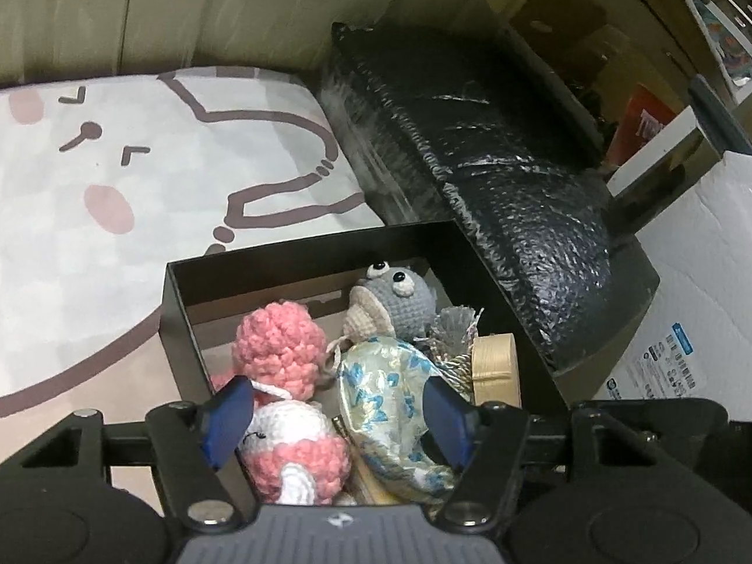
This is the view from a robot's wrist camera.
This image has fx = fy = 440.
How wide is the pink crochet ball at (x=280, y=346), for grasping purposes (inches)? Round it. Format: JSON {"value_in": 2}
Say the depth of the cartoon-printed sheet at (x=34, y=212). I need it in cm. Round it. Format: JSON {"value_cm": 23}
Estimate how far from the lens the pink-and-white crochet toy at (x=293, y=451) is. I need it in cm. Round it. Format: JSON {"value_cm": 17}
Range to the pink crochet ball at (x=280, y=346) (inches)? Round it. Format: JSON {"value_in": 8}
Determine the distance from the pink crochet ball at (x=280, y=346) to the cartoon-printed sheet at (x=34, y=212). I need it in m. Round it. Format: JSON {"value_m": 0.19}
